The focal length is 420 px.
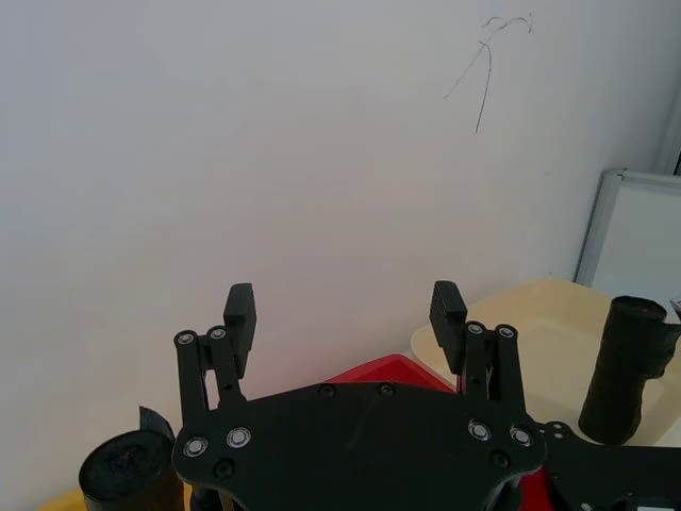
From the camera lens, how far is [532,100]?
2.047ft

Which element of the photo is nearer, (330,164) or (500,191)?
(330,164)

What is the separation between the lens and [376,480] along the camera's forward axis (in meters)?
0.090

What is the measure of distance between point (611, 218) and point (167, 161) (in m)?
0.861

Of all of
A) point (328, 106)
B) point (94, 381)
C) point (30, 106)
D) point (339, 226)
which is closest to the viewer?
point (30, 106)

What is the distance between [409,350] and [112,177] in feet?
1.524

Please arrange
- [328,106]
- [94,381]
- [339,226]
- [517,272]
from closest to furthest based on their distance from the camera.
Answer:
[94,381]
[328,106]
[339,226]
[517,272]

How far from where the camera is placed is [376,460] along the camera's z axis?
0.094 m

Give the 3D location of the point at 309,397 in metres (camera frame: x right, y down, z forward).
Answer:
(-0.008, 0.036, 0.110)

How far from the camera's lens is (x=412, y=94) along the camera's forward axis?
481 mm

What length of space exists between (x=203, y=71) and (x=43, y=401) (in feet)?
1.002

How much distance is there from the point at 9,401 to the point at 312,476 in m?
0.362

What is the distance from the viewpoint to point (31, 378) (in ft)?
1.106

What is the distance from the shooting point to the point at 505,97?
58.4 centimetres

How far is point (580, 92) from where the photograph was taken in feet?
2.282

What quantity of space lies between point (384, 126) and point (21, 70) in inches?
12.90

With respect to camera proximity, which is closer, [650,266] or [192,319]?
[192,319]

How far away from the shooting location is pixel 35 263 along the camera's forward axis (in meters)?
0.313

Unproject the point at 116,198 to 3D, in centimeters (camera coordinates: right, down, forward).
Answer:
(-17.9, -4.9, 33.3)

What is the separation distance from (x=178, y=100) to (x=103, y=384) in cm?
25.8

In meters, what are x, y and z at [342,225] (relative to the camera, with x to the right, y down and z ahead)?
(0.001, -0.040, 0.481)

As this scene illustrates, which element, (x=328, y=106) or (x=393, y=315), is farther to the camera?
(x=393, y=315)

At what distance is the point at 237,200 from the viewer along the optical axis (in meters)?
0.395
